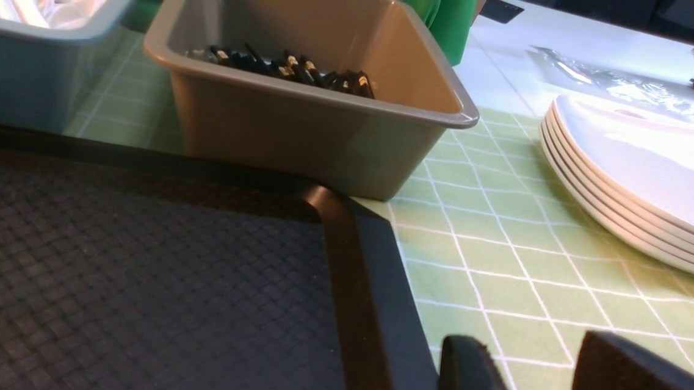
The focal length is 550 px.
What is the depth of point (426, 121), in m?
0.361
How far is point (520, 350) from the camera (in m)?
0.338
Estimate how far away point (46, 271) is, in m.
0.285
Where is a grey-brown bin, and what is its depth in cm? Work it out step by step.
Pixel: (306, 140)
Edge pixels: (175, 100), (471, 100)
Span in the image = 471 - 175 = 296 px
Actual span: about 20.6 cm
Distance = focal length * actual span / span in the image = 550 * 20.6 / 296 = 38.3 cm
